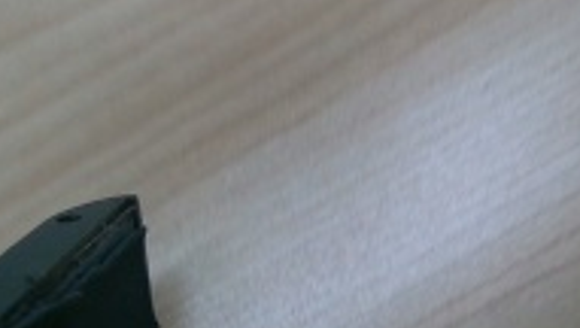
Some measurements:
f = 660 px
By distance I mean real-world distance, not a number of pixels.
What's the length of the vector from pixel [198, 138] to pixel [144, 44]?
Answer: 24 millimetres
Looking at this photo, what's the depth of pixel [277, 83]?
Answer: 127 millimetres
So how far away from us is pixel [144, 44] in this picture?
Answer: 133 millimetres
